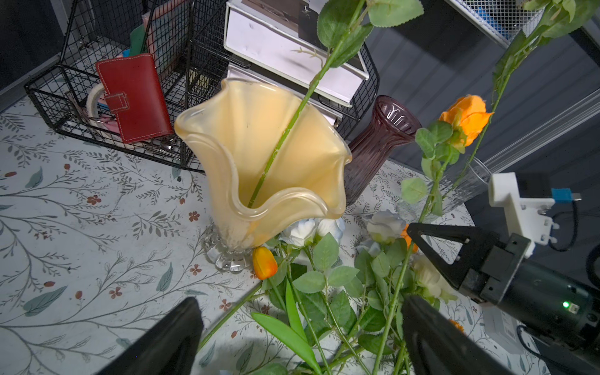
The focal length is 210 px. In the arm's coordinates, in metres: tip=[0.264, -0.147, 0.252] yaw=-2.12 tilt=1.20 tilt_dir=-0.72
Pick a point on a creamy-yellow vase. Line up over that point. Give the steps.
Creamy-yellow vase: at (227, 182)
Spot straight below the gripper: (222, 348)
Gap right in the picture ≈ -0.045 m (measured parallel to the ground, though from here the point appears right of the landing spot)
Gap up in the picture ≈ 0.070 m
Picture right, in the arm's axes = (cos(yaw), sin(yaw)) = (cos(-2.12), sin(-2.12)) = (-0.522, -0.853)
Picture up, in the arm's axes = (-sin(yaw), cos(yaw)) = (0.853, -0.522)
Move = gap right × picture right + gap up × picture up = -0.045 × (-0.522, -0.853) + 0.070 × (0.853, -0.522) = (0.083, 0.002) m
Target = tip + move = (0.264, -0.147) + (0.083, 0.002) = (0.347, -0.145) m
Distance to move = √(0.083² + 0.002²) = 0.083 m
Lined up before the move (within 0.02 m)? 0.083 ≥ 0.02, so no
